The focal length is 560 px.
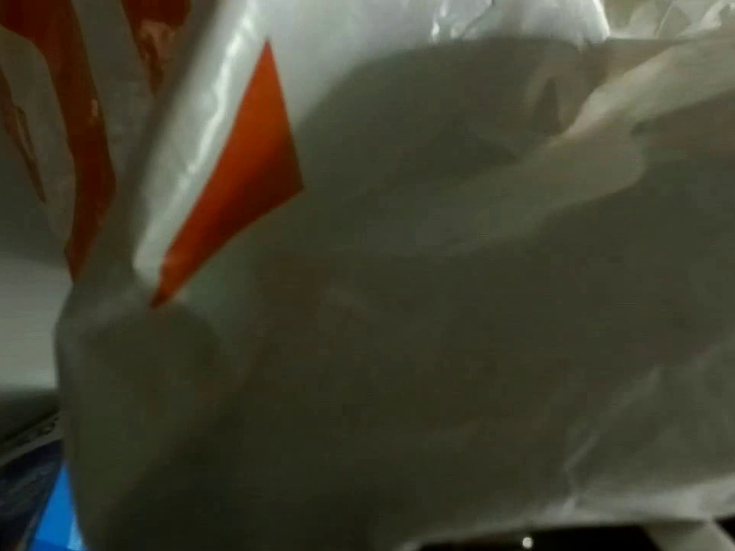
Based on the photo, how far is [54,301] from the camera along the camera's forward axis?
40.4 cm

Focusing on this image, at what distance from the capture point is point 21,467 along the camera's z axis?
45.0cm

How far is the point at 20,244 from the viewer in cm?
37.0

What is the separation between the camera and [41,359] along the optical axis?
1.458ft

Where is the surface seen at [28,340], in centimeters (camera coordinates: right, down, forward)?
(-26.5, 5.1, 42.9)

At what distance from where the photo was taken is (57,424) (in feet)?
1.528

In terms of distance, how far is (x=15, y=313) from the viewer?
0.410 m

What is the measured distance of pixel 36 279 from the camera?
0.390 meters

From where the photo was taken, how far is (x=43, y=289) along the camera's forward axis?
1.298 ft

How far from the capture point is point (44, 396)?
1.563 feet

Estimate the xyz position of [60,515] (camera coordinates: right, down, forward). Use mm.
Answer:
(-223, 174, 399)

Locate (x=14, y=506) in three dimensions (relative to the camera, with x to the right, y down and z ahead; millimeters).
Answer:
(-264, 173, 410)
